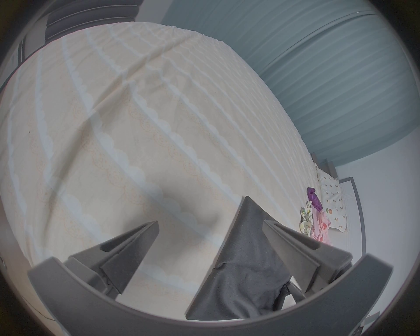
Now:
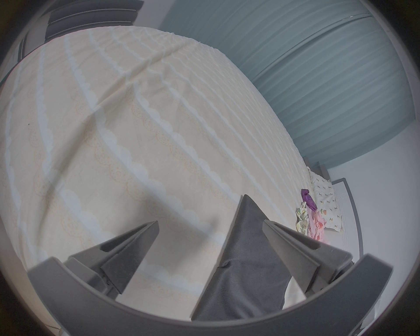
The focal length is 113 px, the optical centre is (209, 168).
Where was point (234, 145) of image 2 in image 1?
[237, 143]
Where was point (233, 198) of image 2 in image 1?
[234, 199]
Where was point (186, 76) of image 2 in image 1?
[188, 71]
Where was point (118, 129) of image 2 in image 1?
[115, 132]
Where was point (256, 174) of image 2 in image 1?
[260, 173]
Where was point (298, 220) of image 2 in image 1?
[302, 221]
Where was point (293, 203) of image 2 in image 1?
[298, 203]
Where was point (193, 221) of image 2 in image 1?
[190, 224]
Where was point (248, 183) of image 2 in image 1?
[251, 183]
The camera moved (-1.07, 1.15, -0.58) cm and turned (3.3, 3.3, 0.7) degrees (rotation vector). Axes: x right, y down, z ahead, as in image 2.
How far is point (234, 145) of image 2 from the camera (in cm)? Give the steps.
Same point in image 1: (237, 143)
Lens distortion: small
Without the rotation = (237, 143) rotated by (-3.3, -3.3, -0.7) degrees = (230, 150)
Parallax in y = 150 - 145 = 5 px, too small to triangulate
Depth ≈ 25.6 cm
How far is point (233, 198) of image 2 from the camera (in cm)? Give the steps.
Same point in image 1: (234, 199)
Lens distortion: small
Without the rotation = (234, 199) rotated by (-3.3, -3.3, -0.7) degrees = (228, 205)
Parallax in y = 205 - 198 = 7 px, too small to triangulate
Depth ≈ 19.6 cm
